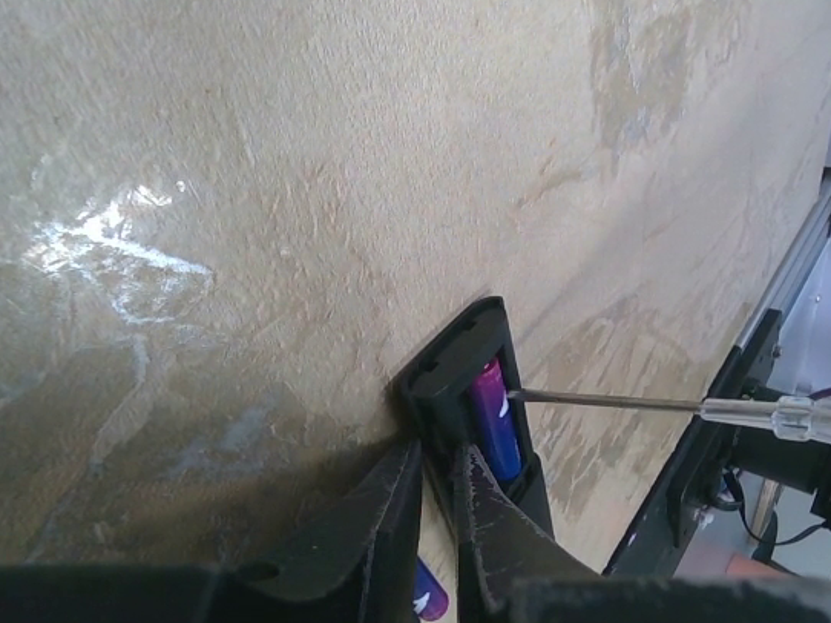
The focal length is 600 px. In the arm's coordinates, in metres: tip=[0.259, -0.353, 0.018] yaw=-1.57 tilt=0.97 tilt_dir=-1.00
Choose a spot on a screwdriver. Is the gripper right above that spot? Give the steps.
Screwdriver: at (828, 421)
Where the gripper would land: (436, 455)
Gap right in the picture ≈ 0.029 m
Gap up in the picture ≈ 0.024 m
Picture right, in the arm's axes = (cos(yaw), sin(yaw)) = (cos(-1.57), sin(-1.57)) = (0.001, -1.000)
Picture up, in the arm's axes = (-sin(yaw), cos(yaw)) = (1.000, 0.001)
Move = gap right * picture right + gap up * picture up = 0.029 * (0.001, -1.000) + 0.024 * (1.000, 0.001) = (0.024, -0.029) m
Goal = tip + move = (0.259, -0.353) + (0.024, -0.029) = (0.283, -0.382) m
Distance to move = sqrt(0.024^2 + (-0.029)^2) = 0.038 m
Lined up (within 0.02 m)? 0.038 >= 0.02, so no
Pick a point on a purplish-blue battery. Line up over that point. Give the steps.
Purplish-blue battery: at (497, 421)
Where the gripper would land: (436, 455)
Gap right in the picture ≈ 0.021 m
Gap up in the picture ≈ 0.002 m
Picture right, in the arm's axes = (cos(yaw), sin(yaw)) = (cos(-1.57), sin(-1.57)) = (0.001, -1.000)
Picture up, in the arm's axes = (-sin(yaw), cos(yaw)) = (1.000, 0.001)
Move = gap right * picture right + gap up * picture up = 0.021 * (0.001, -1.000) + 0.002 * (1.000, 0.001) = (0.002, -0.021) m
Goal = tip + move = (0.259, -0.353) + (0.002, -0.021) = (0.261, -0.374) m
Distance to move = sqrt(0.002^2 + (-0.021)^2) = 0.021 m
Lined up before moving (within 0.02 m)? 0.021 >= 0.02, so no
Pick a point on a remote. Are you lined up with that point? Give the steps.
Remote: at (457, 350)
Where the gripper would land: (436, 455)
Gap right in the picture ≈ 0.010 m
Gap up in the picture ≈ 0.024 m
Picture right, in the arm's axes = (cos(yaw), sin(yaw)) = (cos(-1.57), sin(-1.57)) = (0.001, -1.000)
Picture up, in the arm's axes = (-sin(yaw), cos(yaw)) = (1.000, 0.001)
Move = gap right * picture right + gap up * picture up = 0.010 * (0.001, -1.000) + 0.024 * (1.000, 0.001) = (0.024, -0.010) m
Goal = tip + move = (0.259, -0.353) + (0.024, -0.010) = (0.283, -0.363) m
Distance to move = sqrt(0.024^2 + (-0.010)^2) = 0.026 m
Lined up (within 0.02 m)? 0.026 >= 0.02, so no
